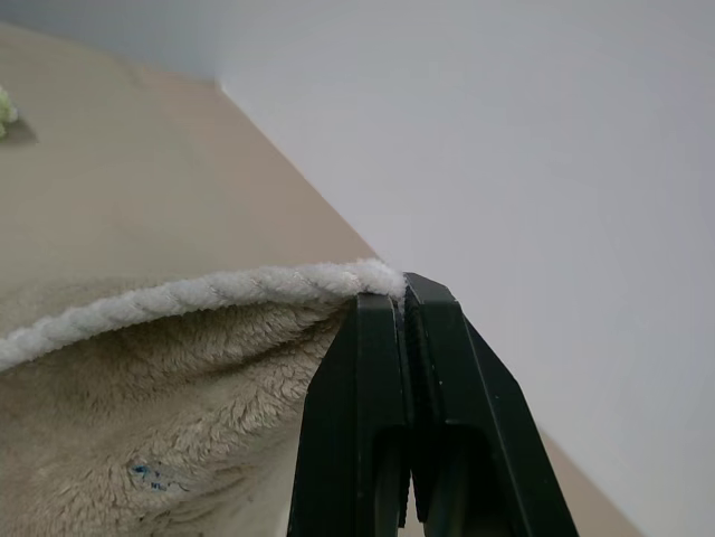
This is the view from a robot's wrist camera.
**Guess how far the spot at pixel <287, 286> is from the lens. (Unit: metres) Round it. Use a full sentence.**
In camera coordinates, the spot at pixel <287, 286> has a depth of 0.08 m.

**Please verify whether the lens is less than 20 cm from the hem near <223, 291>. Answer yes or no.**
yes

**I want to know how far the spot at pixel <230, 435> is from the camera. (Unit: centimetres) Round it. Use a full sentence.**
The spot at pixel <230, 435> has a depth from the camera of 9 cm.

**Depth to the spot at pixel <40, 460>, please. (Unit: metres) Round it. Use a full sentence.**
The depth of the spot at pixel <40, 460> is 0.11 m.

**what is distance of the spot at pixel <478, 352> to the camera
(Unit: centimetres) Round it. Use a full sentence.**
In this image, the depth of the spot at pixel <478, 352> is roughly 7 cm.

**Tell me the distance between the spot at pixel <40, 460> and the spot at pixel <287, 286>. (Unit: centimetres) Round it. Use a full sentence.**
A string stretched from the spot at pixel <40, 460> to the spot at pixel <287, 286> would measure 9 cm.

